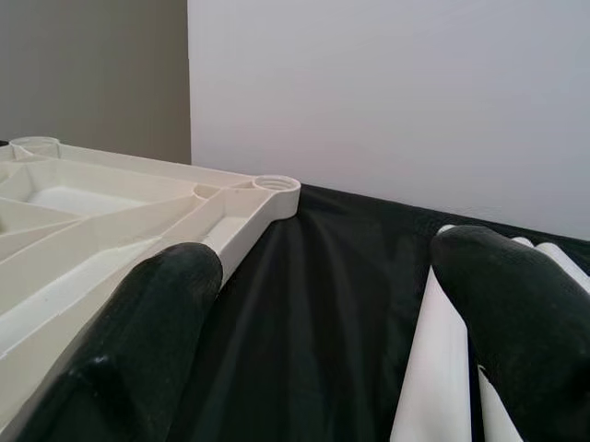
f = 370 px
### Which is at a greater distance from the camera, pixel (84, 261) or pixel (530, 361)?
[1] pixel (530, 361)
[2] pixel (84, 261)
[2] pixel (84, 261)

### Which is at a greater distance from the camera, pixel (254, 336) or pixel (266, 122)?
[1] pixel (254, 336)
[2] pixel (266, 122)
[2] pixel (266, 122)

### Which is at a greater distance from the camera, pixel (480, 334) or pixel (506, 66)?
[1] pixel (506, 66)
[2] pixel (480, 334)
[1] pixel (506, 66)

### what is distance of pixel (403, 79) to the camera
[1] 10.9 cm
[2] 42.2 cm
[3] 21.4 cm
[2] 42.2 cm

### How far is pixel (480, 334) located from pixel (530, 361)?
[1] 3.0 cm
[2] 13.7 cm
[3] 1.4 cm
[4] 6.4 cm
[3] 1.4 cm

